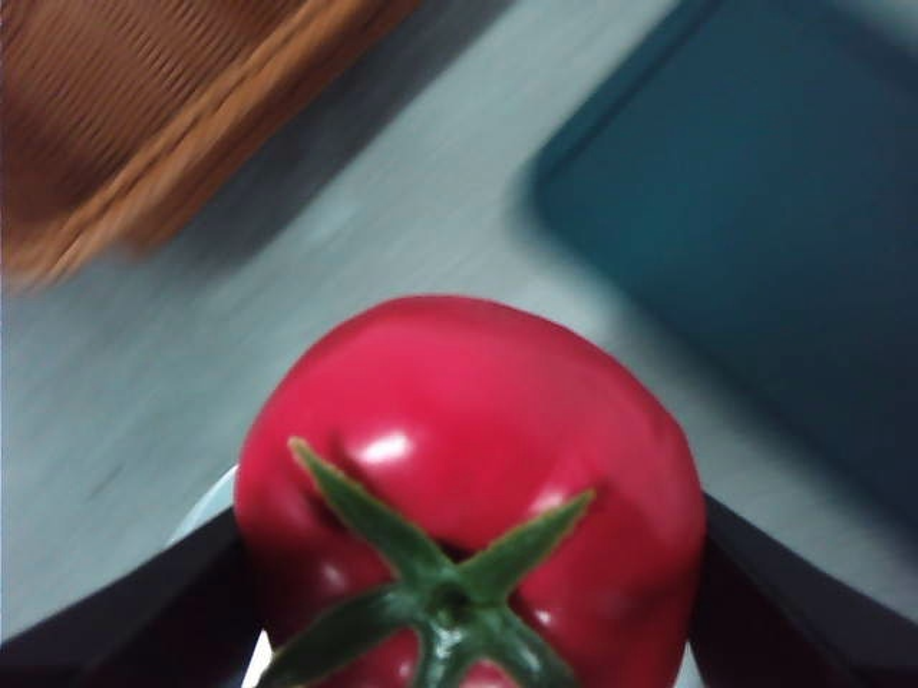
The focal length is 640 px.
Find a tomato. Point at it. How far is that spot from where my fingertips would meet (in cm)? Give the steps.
Where the fingertips would meet: pixel (475, 497), depth ≈ 12.3 cm
Tomato: pixel (474, 414), depth ≈ 8.4 cm
Forward = object depth - fingertip depth = 8.4 - 12.3 = -3.9 cm
Right of the fingertips ≈ -0.1 cm
Down from the fingertips ≈ -2.0 cm
Distance = √(forward² + right² + down²) = √((-3.9)² + (-0.1)² + (-2.0)²) = 4.4 cm
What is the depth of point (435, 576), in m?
0.08
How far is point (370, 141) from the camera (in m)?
0.28
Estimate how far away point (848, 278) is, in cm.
24.0
